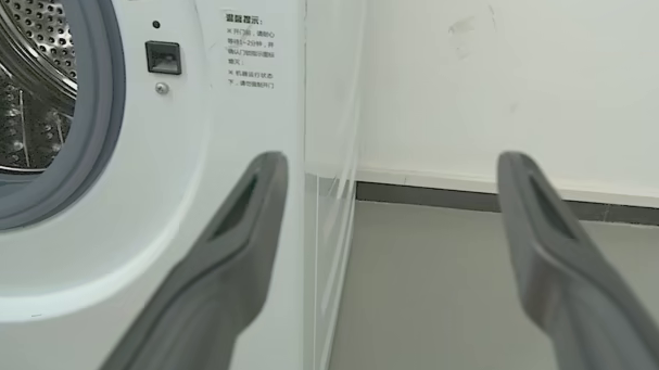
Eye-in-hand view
Which is closer to the camera if you compare the surface at x=313, y=324 and the surface at x=103, y=206? Use a full sentence.
In this photo, of the surface at x=313, y=324 and the surface at x=103, y=206, the one closer to the camera is the surface at x=103, y=206.

What distance separates the surface at x=1, y=260 from the camera? Use a full sentence.
From the lens, the surface at x=1, y=260 is about 494 mm away.

depth of the surface at x=602, y=18
Use a full sentence.
The range from the camera to the surface at x=602, y=18 is 851 mm.

Find the distance between the surface at x=3, y=335 and the camera. Use a full sentence.
From the viewpoint of this photo, the surface at x=3, y=335 is 513 mm away.

